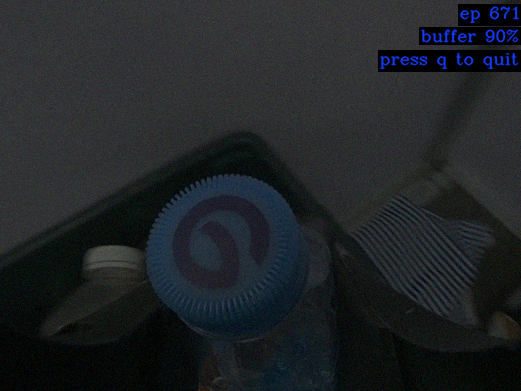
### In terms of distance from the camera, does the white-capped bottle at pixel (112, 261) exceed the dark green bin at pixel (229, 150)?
No.

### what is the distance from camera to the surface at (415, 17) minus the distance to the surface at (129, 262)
Approximately 10.2 cm.

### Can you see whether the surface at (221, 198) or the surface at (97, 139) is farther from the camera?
The surface at (97, 139).

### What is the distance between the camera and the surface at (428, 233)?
Approximately 64.2 cm.

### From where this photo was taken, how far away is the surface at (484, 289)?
Approximately 61.5 cm.

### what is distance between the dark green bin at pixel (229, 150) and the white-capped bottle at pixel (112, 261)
Approximately 13.5 cm.

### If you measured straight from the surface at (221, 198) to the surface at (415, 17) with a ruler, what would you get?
Approximately 39.3 cm.

